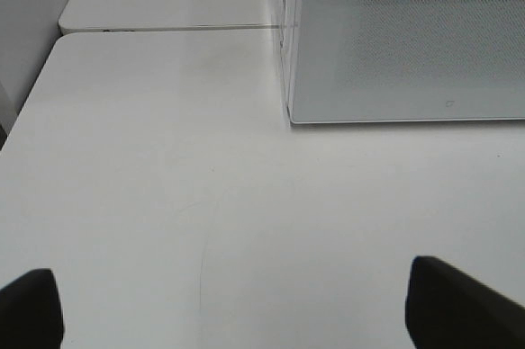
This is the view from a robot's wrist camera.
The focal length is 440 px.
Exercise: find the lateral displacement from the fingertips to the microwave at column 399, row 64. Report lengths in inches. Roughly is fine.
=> right: 7
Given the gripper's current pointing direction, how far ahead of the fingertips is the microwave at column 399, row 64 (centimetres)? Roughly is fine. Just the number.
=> 39
